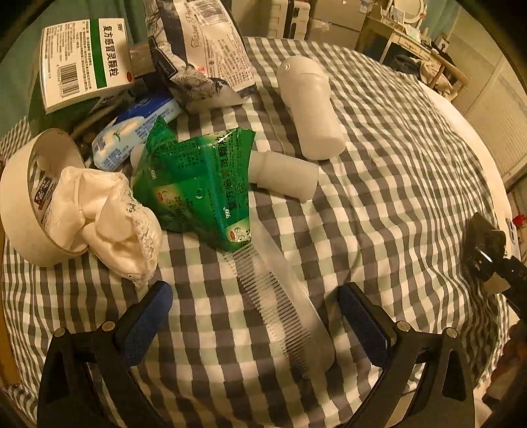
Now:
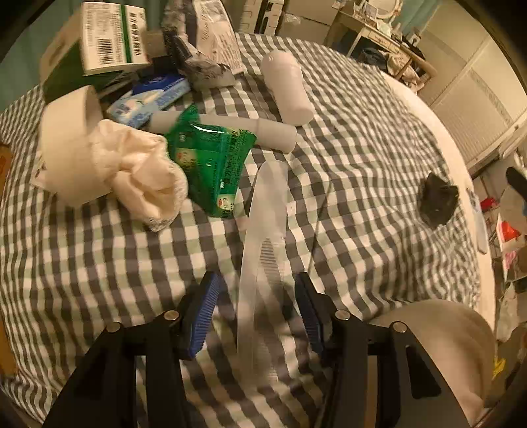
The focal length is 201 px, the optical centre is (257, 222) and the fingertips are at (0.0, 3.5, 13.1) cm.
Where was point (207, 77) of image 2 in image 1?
[202, 97]
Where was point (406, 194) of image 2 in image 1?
[451, 245]
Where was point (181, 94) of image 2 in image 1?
[170, 120]
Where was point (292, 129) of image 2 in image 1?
[313, 168]
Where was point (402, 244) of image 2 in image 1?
[436, 319]
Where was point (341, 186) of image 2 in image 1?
[373, 257]
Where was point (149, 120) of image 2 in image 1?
[129, 156]
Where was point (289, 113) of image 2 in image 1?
[311, 142]
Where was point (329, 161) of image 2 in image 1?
[361, 214]
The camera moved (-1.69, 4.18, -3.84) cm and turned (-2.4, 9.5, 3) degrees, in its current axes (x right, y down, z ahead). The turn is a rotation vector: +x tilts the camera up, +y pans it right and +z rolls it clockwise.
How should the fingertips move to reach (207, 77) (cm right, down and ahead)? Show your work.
Match in image 1: (202, 97)
Lens distortion: noticeable, but triangulation still works here
With the camera's turn undone = (202, 97) rotated by (2.4, -9.5, -3) degrees = (154, 80)
Disparity in x = 154 - 207 = -53 px
Pixels from centre = 154 - 257 = -103 px
Depth = (focal length × move right - pixels from centre × move ahead) / disparity = (201 × (-1.69) - (-103) × (-3.84)) / (-53) = (-339.69 - 395.52) / (-53) = -735.21 / (-53) = 13.9 cm
Right of the camera ≈ -4.4 cm
Down from the camera ≈ -12.8 cm
From the fingertips = (right, down, depth) - fingertips = (-4.4, -12.8, 13.9) - (0.0, 3.5, 13.1) = (-4.4, -16.3, 0.8) cm
Between the fingers? no
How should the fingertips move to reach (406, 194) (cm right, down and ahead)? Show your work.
Match in image 1: (451, 245)
Lens distortion: too large to triangulate
Estimated depth ≈ 19.0 cm
Right of the camera ≈ 17.9 cm
Down from the camera ≈ -3.4 cm
From the fingertips = (right, down, depth) - fingertips = (17.9, -3.4, 19.0) - (0.0, 3.5, 13.1) = (17.9, -6.9, 5.9) cm
Between the fingers? no
